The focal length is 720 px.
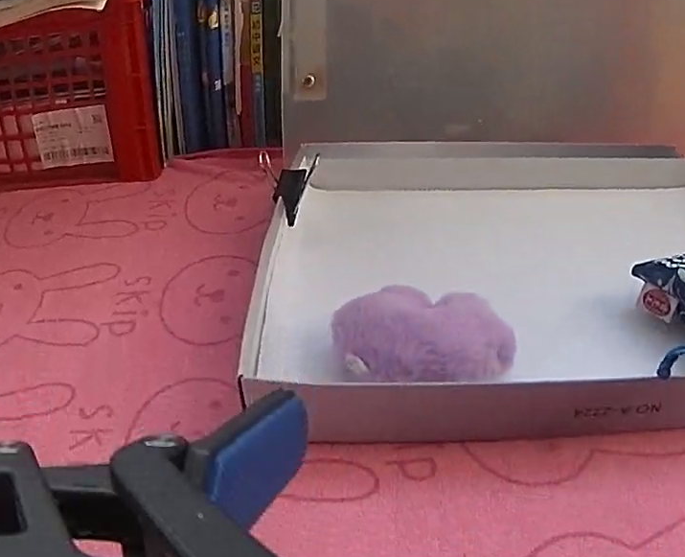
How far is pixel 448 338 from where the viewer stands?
28.6cm

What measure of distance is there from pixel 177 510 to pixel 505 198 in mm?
391

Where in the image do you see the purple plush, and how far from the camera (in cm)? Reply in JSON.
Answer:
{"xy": [422, 334], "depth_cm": 28.9}

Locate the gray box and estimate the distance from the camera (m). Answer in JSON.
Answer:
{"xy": [570, 406], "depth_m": 0.269}

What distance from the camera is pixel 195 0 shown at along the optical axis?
0.47 m

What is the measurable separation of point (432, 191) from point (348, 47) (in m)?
0.12

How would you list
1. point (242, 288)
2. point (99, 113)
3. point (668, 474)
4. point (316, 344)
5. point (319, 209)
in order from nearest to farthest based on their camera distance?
point (668, 474) → point (316, 344) → point (242, 288) → point (319, 209) → point (99, 113)

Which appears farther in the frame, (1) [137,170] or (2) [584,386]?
(1) [137,170]

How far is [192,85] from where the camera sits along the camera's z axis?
19.50 inches

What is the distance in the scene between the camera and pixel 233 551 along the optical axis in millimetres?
75

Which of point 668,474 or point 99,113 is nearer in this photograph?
point 668,474

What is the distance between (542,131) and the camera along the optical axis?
493 mm

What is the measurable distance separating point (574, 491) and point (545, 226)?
0.20 metres

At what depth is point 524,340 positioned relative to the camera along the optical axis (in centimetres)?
33.4

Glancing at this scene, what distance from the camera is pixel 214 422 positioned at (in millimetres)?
304

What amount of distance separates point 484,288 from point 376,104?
0.17 metres

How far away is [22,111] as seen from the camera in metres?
0.47

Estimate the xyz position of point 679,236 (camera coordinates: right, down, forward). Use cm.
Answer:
(20.3, -2.5, 39.9)

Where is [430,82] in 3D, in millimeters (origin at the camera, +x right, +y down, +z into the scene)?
(59, -135, 482)
